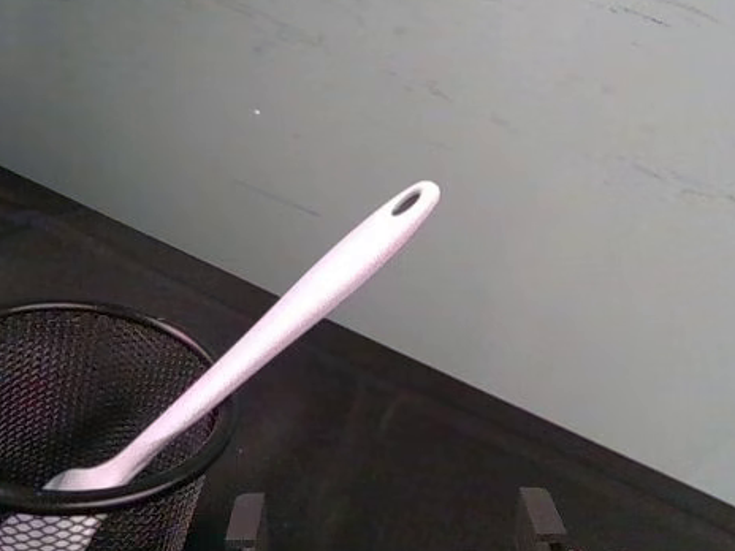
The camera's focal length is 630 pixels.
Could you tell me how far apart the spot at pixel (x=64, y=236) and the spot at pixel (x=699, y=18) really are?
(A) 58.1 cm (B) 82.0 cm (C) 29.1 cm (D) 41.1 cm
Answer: A
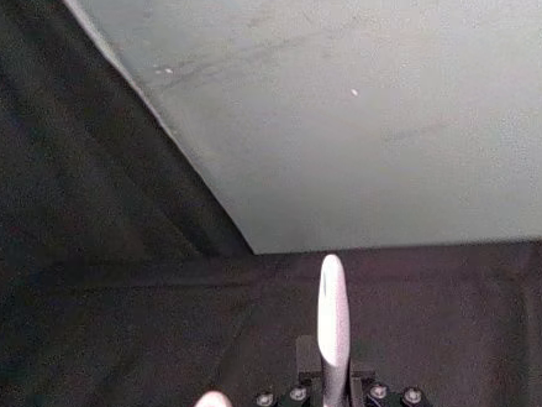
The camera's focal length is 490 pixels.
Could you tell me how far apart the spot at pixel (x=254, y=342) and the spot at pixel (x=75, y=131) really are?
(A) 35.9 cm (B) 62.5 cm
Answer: B
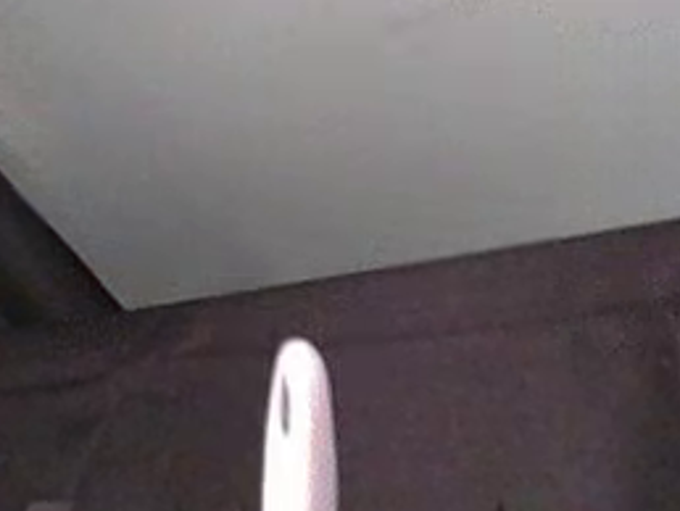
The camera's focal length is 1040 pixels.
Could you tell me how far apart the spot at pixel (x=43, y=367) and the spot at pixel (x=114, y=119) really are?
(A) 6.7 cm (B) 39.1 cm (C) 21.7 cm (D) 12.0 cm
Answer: B
